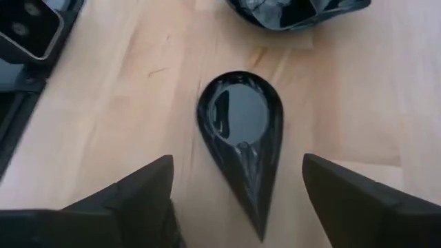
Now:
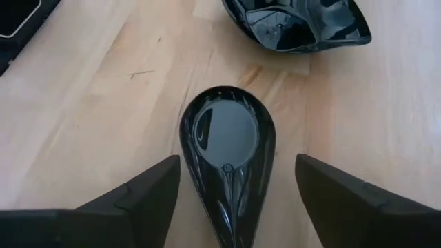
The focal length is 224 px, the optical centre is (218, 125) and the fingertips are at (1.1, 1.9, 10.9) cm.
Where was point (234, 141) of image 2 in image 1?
[247, 119]
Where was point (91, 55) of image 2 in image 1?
[111, 62]
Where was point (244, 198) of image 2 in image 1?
[259, 175]
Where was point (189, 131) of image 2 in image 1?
[205, 116]
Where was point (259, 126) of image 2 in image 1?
[268, 103]
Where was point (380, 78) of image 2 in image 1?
[384, 39]
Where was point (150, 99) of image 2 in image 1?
[168, 93]
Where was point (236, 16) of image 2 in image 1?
[235, 4]
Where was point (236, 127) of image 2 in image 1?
[247, 106]
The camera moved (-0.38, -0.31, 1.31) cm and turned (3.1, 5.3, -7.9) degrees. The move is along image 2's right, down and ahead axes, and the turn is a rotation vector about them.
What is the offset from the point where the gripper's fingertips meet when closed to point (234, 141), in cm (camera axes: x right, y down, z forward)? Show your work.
Same point in image 1: (247, 119)
Lens distortion: small
Without the rotation = (247, 119) rotated by (-3.1, -5.3, 7.9) degrees = (226, 134)
Shift in x = 226 − 234 = -8 px, too small to triangulate
Depth by eye ≈ 11.2 cm
Right of the camera = (x − centre x) × depth / focal length = (234 − 218) × 11.2 / 224 = 0.8 cm
Down from the camera = (y − centre y) × depth / focal length = (141 − 125) × 11.2 / 224 = 0.8 cm
Offset = (right, down, depth) − fingertips = (0.8, 0.8, 11.2) − (1.1, 1.9, 10.9) = (-0.3, -1.1, 0.3) cm
Is that point where the fingertips would close? maybe
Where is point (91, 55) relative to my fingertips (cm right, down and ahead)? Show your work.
Same point in image 1: (111, 62)
Lens distortion: small
Without the rotation = (111, 62) rotated by (-3.1, -5.3, 7.9) degrees = (96, 56)
Shift in x = 96 − 91 = 5 px, too small to triangulate
Depth by eye ≈ 15.0 cm
Right of the camera = (x − centre x) × depth / focal length = (91 − 218) × 15.0 / 224 = -8.5 cm
Down from the camera = (y − centre y) × depth / focal length = (55 − 125) × 15.0 / 224 = -4.7 cm
Offset = (right, down, depth) − fingertips = (-8.5, -4.7, 15.0) − (1.1, 1.9, 10.9) = (-9.6, -6.6, 4.1) cm
Is that point where the fingertips would close? no
